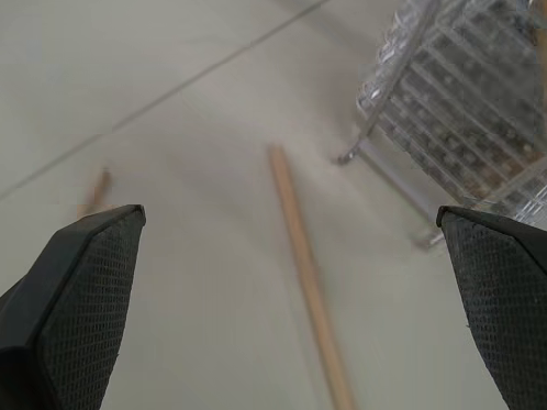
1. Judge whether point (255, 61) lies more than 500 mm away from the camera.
No.
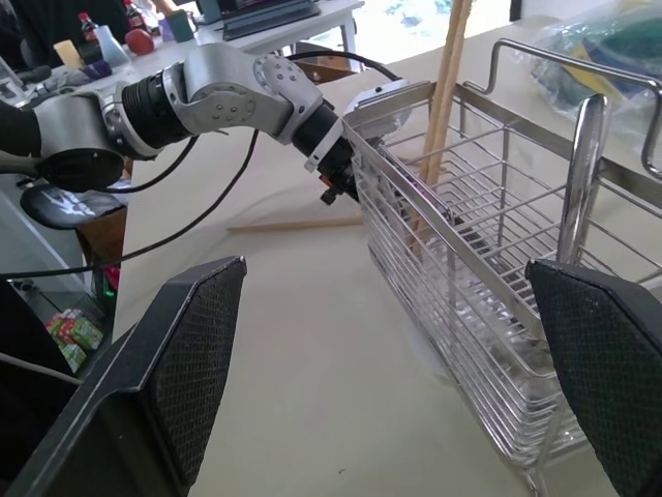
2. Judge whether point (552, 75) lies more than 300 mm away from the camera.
Yes.
